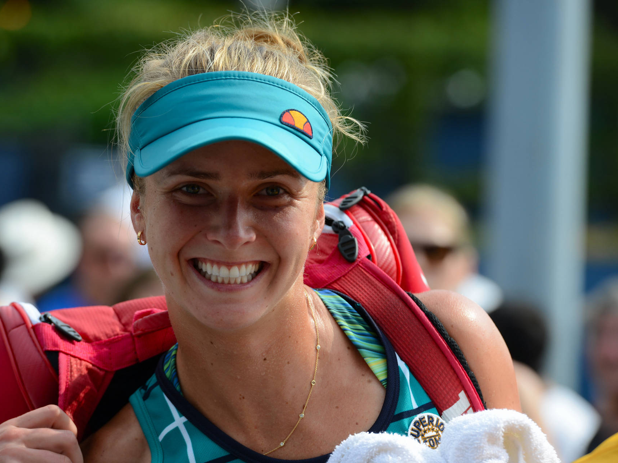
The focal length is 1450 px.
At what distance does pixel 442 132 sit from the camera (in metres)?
36.0

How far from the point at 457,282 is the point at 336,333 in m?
4.42

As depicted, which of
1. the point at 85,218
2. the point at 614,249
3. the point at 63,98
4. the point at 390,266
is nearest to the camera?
the point at 390,266

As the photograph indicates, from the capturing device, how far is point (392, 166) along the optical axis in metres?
33.4

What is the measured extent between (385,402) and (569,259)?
6.86m

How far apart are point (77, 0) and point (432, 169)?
903 cm

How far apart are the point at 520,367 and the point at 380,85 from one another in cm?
2849

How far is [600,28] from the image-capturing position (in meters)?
35.6

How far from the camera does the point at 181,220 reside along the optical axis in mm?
2952

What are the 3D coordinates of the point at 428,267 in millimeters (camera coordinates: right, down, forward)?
(598, 182, 7249)

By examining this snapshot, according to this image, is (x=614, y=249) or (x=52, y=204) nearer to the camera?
(x=52, y=204)

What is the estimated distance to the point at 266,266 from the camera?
3054 millimetres

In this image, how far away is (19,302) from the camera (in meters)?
3.63

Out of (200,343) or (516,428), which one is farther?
(200,343)

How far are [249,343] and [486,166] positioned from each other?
25.2 m

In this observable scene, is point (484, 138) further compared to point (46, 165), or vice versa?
point (484, 138)

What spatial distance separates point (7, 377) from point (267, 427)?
23.5 inches

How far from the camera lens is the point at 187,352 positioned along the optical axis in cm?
330

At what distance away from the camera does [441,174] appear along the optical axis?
1334 inches

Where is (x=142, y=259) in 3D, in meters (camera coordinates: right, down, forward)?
(-1.33, 0.23, 11.59)

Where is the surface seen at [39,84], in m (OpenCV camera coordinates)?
(-5.91, -3.22, 31.79)

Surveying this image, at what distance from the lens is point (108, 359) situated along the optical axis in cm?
345

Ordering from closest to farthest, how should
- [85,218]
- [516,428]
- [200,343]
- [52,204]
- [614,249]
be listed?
[516,428]
[200,343]
[85,218]
[52,204]
[614,249]
